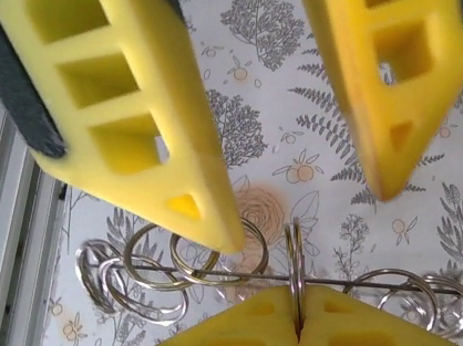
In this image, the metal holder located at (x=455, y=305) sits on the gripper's right.
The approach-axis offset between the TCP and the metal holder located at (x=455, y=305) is 0.119 m.
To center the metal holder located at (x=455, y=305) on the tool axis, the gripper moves 0.096 m right and 0.121 m down.
